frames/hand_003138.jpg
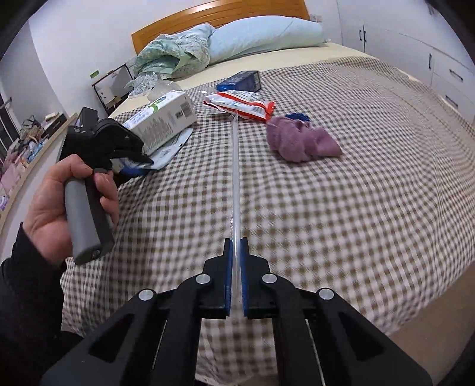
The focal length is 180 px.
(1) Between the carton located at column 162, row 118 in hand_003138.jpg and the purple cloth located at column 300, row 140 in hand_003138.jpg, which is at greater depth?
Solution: The carton.
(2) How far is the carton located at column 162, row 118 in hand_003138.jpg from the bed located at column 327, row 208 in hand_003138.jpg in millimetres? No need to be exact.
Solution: Roughly 294 millimetres.
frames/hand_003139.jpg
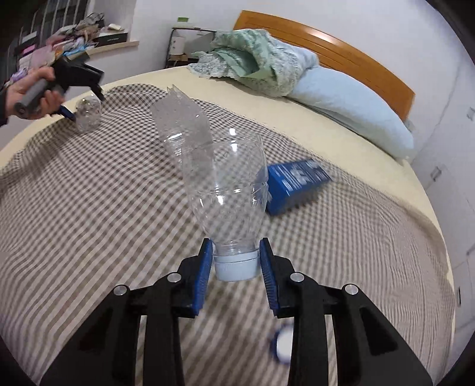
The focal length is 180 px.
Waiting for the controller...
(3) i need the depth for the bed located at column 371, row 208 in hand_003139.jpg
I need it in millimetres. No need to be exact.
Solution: Roughly 360 millimetres.
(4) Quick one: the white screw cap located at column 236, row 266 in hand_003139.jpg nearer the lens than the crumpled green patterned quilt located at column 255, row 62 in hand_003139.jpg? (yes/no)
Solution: Yes.
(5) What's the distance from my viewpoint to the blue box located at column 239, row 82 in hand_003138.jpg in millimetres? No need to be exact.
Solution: Roughly 380 millimetres.
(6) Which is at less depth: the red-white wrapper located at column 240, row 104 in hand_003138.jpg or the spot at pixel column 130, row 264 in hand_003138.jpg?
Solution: The spot at pixel column 130, row 264 in hand_003138.jpg.
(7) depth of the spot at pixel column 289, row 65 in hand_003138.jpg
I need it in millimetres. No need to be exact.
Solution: Roughly 580 millimetres.
